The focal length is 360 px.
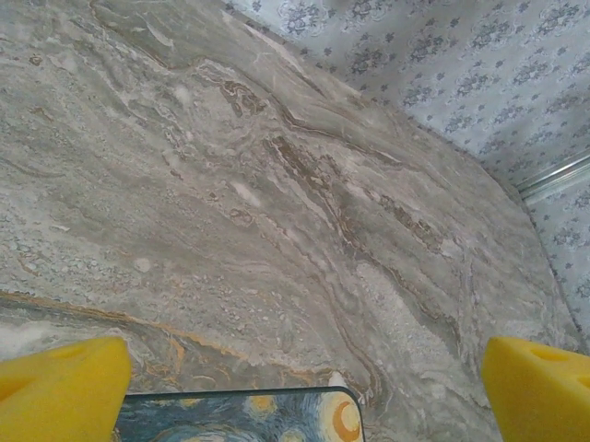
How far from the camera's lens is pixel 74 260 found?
221 mm

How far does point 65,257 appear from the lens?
219mm

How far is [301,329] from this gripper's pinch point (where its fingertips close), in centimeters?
21.2

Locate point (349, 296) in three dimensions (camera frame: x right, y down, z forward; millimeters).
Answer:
(48, 72, 347)

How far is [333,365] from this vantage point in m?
0.301

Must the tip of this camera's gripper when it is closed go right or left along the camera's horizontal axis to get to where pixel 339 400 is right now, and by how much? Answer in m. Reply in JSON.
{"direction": "right", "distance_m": 0.021}

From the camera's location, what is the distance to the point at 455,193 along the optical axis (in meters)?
0.594

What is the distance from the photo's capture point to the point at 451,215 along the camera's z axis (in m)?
0.549

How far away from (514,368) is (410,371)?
30.1cm

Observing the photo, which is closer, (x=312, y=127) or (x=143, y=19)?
(x=143, y=19)

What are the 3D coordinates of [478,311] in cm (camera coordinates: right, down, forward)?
(23.7, 11.9, 47.4)

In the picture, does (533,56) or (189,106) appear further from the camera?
(533,56)

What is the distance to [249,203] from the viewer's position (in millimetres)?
324

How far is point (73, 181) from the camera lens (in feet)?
0.791

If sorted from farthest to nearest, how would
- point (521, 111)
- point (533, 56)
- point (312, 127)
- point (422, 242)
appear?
1. point (521, 111)
2. point (533, 56)
3. point (422, 242)
4. point (312, 127)

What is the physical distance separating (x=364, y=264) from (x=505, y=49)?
0.407 metres

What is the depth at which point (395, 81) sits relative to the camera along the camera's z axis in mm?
564

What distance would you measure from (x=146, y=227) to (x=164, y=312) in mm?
62

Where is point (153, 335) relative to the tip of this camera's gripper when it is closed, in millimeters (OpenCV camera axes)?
(-94, 38, 136)

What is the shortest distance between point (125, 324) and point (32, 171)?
0.115 meters

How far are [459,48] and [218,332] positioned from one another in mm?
513

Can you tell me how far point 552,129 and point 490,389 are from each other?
2.508 feet

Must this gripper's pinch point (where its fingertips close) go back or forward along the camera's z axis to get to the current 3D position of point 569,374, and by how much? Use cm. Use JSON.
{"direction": "back", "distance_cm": 2.5}

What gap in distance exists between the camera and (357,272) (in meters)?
0.369

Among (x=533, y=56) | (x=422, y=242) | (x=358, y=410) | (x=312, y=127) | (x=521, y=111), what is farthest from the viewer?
(x=521, y=111)

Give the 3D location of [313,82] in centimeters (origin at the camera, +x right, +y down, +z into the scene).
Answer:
(1.9, -18.6, 48.2)

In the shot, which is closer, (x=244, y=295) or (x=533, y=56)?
(x=244, y=295)
